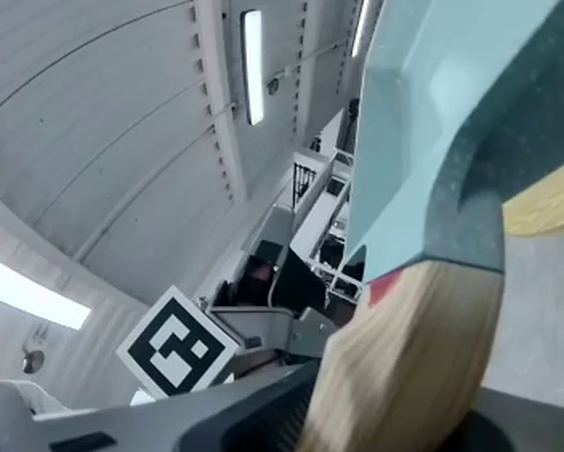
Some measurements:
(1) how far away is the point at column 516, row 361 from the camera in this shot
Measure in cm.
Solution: That's 66.5 centimeters.
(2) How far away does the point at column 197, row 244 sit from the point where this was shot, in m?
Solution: 3.577 meters, roughly.
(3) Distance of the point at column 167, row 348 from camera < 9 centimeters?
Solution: no
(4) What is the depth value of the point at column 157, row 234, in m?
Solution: That's 2.767 meters.
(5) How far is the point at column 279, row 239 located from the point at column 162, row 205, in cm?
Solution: Estimated: 279.4 centimeters.
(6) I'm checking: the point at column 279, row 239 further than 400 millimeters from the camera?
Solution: no
